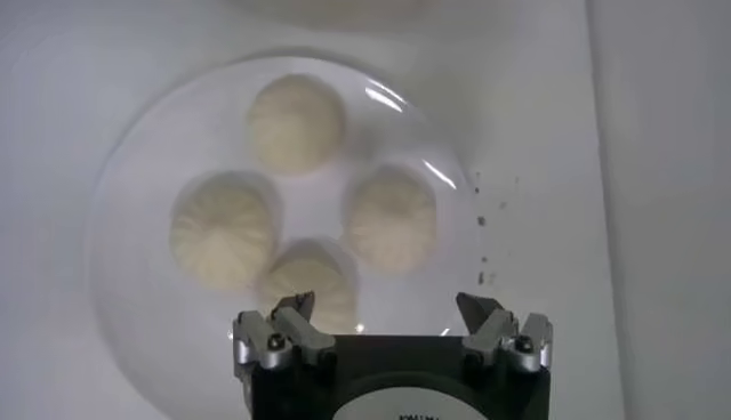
Input: Is the breadth of the baozi smaller than 3 centimetres? Write 1 for yes and 0 for no.
Output: 0
Input: What's the distance between the plate at pixel (143,303) and the baozi at pixel (391,220) (centimetres)?
Output: Around 21.2 centimetres.
